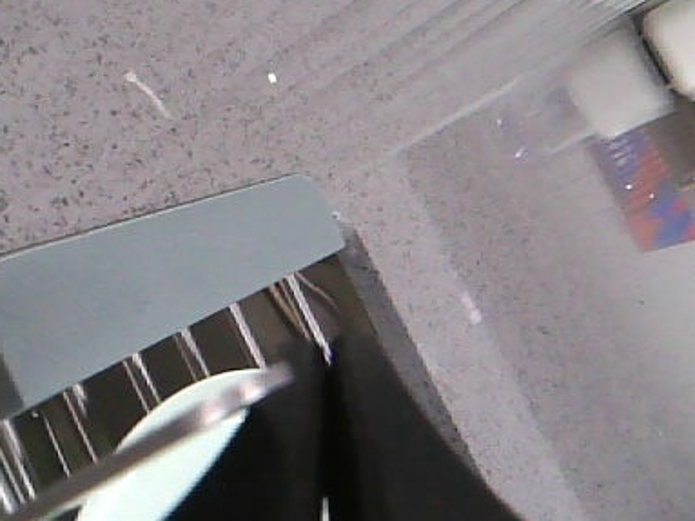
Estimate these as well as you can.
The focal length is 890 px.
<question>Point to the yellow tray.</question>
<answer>Yellow tray not found.</answer>
